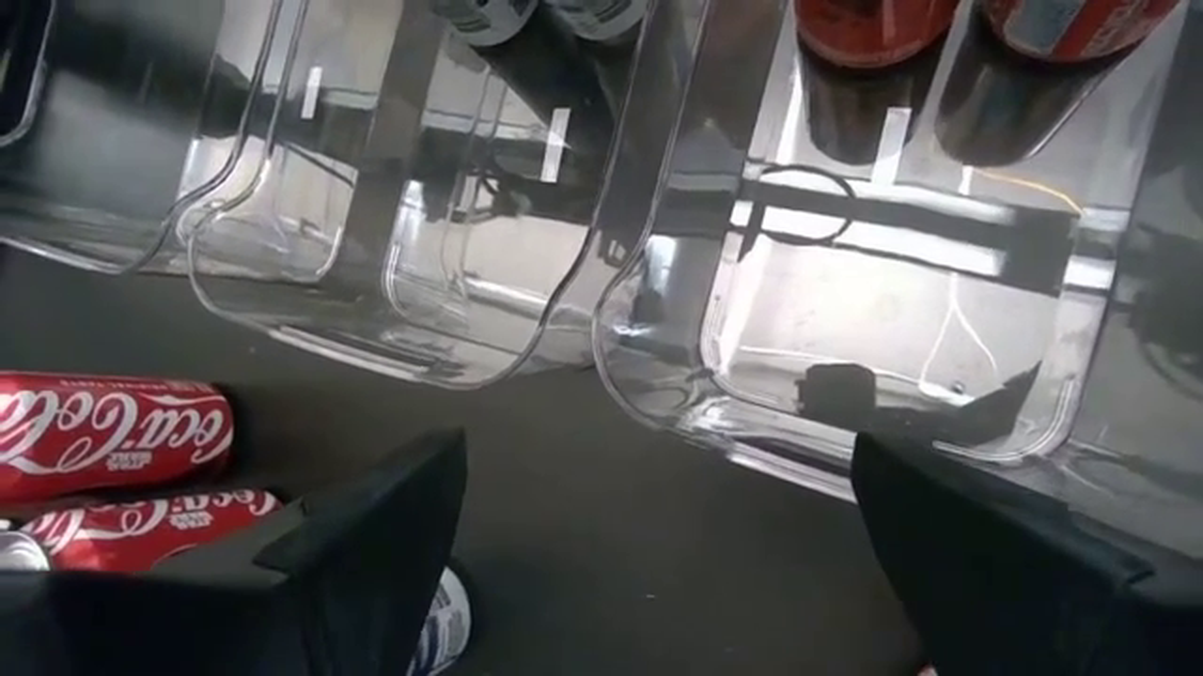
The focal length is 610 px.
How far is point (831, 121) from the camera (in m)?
0.270
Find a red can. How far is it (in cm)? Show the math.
Position in the image: (98, 430)
Opposite edges: (116, 378), (116, 485)
Apparent size = 485 - 378 = 107 px
Real size ~ 5.6 cm
Distance from the camera = focal length * real size / apparent size = 610 * 5.6 / 107 = 31.9 cm
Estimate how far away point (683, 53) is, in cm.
29.7
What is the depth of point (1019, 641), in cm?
7.0
